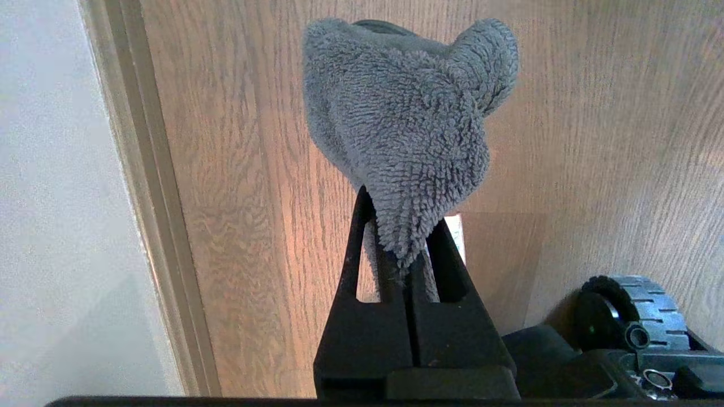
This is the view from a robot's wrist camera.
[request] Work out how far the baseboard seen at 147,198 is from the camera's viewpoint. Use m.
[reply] 0.437 m
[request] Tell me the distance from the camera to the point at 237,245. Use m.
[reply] 0.513 m
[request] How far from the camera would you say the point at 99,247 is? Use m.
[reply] 0.386 m
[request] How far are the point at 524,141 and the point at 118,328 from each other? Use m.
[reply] 0.532 m
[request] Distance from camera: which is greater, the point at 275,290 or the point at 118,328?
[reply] the point at 275,290
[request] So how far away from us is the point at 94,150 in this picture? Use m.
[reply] 0.369 m
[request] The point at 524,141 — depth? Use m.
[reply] 0.455 m
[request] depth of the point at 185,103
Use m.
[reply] 0.437 m
